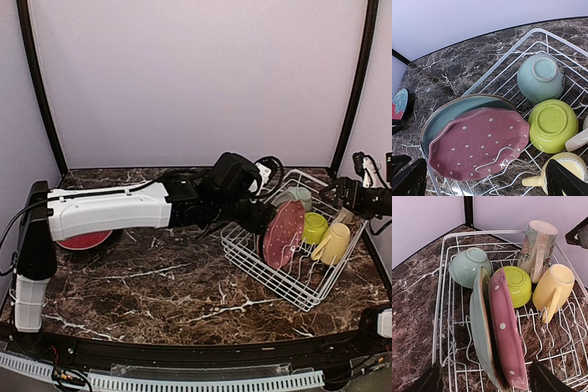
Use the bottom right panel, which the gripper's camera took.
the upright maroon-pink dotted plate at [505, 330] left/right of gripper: Right.
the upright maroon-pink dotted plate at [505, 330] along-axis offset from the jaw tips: 1.8 in.
